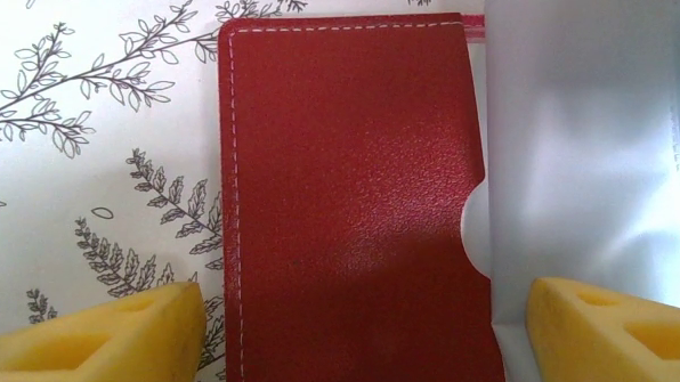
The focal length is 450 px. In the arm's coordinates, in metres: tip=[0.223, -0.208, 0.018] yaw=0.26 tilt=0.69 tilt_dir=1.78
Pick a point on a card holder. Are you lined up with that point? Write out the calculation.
Card holder: at (345, 206)
Going straight down, the gripper lands at: (367, 299)
Offset right in the image: about -0.004 m
Offset up in the image: about 0.020 m
Image right, in the arm's axes = (cos(yaw), sin(yaw)) = (cos(0.26), sin(0.26)) = (0.966, 0.257)
Image up, in the arm's axes = (-sin(yaw), cos(yaw)) = (-0.257, 0.966)
Move = offset right * image right + offset up * image up = -0.004 * (0.966, 0.257) + 0.020 * (-0.257, 0.966) = (-0.009, 0.018) m
Target = tip + move = (0.223, -0.208) + (-0.009, 0.018) = (0.214, -0.190) m
Length of the move = sqrt((-0.009)^2 + 0.018^2) = 0.02012 m
Lined up (within 0.02 m)? 0.02012 >= 0.02, so no
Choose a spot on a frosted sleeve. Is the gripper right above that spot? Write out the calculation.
Frosted sleeve: at (583, 126)
Going straight down, the gripper lands at: (367, 299)
Offset right in the image: about 0.047 m
Offset up in the image: about 0.035 m
Image right, in the arm's axes = (cos(yaw), sin(yaw)) = (cos(0.26), sin(0.26)) = (0.966, 0.257)
Image up, in the arm's axes = (-sin(yaw), cos(yaw)) = (-0.257, 0.966)
Move = offset right * image right + offset up * image up = 0.047 * (0.966, 0.257) + 0.035 * (-0.257, 0.966) = (0.036, 0.046) m
Target = tip + move = (0.223, -0.208) + (0.036, 0.046) = (0.259, -0.162) m
Length of the move = sqrt(0.036^2 + 0.046^2) = 0.058 m
Lined up (within 0.02 m)? 0.058 >= 0.02, so no
